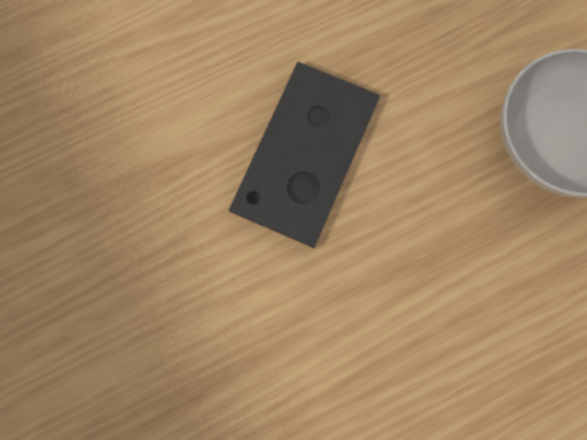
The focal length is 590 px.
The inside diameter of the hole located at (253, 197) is 0.9 cm.
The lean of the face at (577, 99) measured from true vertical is 90 degrees.
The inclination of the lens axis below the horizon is 80 degrees.
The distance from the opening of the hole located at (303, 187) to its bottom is 0.4 cm.
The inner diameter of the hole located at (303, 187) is 2.2 cm.
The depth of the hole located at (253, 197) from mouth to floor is 0.7 cm.
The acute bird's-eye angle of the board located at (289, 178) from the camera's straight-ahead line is 26 degrees.
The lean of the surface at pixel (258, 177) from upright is 90 degrees.
